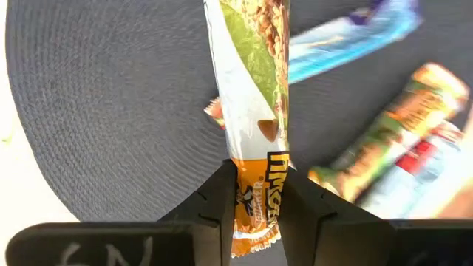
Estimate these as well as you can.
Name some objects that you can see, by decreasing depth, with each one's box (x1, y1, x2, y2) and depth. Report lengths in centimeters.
- round dark gray placemat: [6, 0, 473, 221], 19.9 cm
- green orange snack bar: [204, 97, 225, 129], 19.5 cm
- green orange snack bar: [309, 63, 469, 202], 17.4 cm
- green orange snack bar: [204, 0, 289, 256], 7.4 cm

